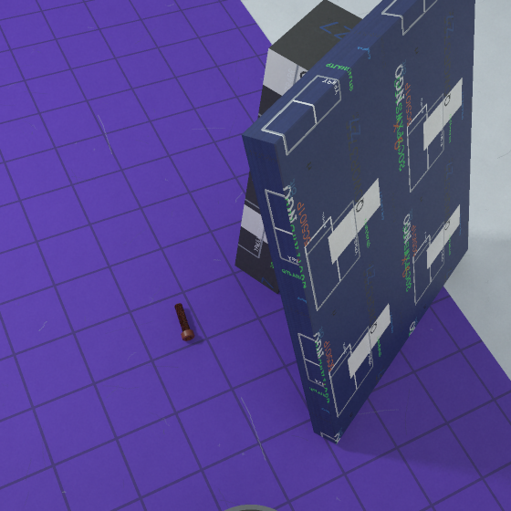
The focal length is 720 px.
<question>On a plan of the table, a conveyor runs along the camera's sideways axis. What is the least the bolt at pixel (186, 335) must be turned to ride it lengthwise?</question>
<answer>71°.</answer>
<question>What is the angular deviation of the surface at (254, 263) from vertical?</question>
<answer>0°.</answer>
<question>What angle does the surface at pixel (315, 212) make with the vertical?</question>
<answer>21°.</answer>
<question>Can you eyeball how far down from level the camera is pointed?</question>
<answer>56°.</answer>
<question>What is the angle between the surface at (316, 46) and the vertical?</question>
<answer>90°.</answer>
